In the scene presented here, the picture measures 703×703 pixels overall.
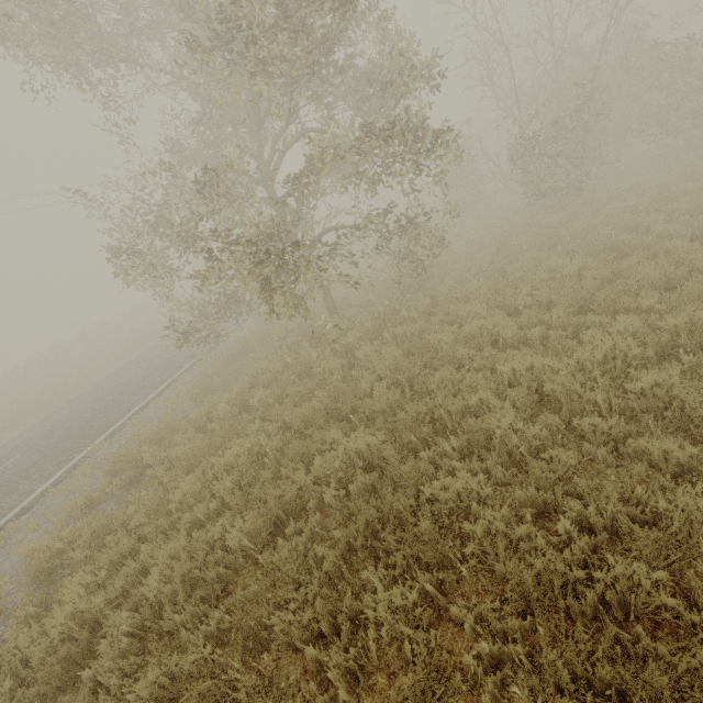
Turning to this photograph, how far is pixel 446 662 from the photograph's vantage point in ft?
10.4

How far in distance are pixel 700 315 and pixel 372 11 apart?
8.25 metres

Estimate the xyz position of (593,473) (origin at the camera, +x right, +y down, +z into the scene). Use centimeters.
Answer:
(291, 147, 422)

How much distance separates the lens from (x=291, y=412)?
25.4 ft

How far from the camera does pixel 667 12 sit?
3328 centimetres

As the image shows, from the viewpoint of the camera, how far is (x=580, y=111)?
41.1 ft

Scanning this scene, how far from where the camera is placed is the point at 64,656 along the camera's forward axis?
4.12 metres

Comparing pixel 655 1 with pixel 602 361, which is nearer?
pixel 602 361

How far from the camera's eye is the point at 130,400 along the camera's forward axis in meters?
12.4

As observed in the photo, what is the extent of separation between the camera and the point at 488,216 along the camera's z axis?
16703 millimetres

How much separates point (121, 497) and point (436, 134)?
10484 mm

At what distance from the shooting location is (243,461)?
243 inches

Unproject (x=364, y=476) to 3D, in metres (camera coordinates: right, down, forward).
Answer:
(0.19, 1.87, 5.27)

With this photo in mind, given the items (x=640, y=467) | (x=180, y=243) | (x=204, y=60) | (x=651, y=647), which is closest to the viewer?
(x=651, y=647)

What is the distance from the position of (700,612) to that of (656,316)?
5044mm

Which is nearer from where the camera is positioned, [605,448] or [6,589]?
[605,448]

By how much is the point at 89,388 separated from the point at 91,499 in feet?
37.9

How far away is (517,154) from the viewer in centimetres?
1300

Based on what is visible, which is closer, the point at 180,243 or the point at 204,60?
the point at 204,60

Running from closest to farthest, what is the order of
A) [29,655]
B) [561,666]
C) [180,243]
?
[561,666] < [29,655] < [180,243]

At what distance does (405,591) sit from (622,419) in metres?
3.53

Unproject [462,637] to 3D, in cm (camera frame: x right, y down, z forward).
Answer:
(104, 268, 329)

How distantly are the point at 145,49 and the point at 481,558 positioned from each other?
1631 centimetres
